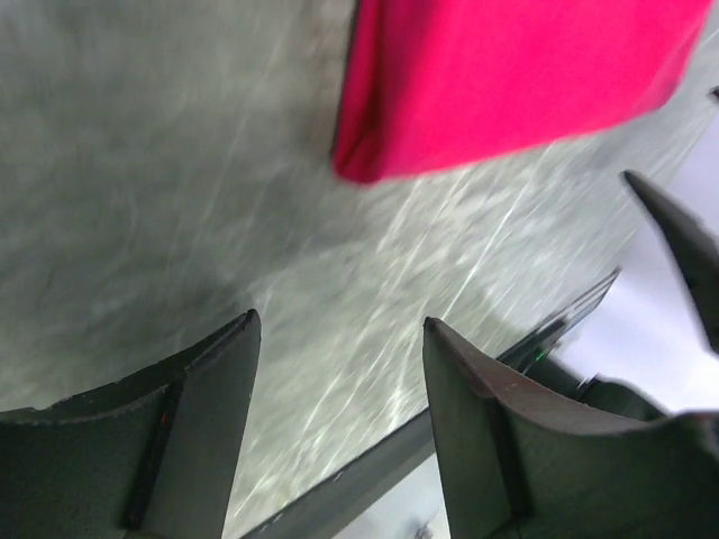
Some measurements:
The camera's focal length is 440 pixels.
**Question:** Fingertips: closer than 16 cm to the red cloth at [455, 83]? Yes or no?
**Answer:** Yes.

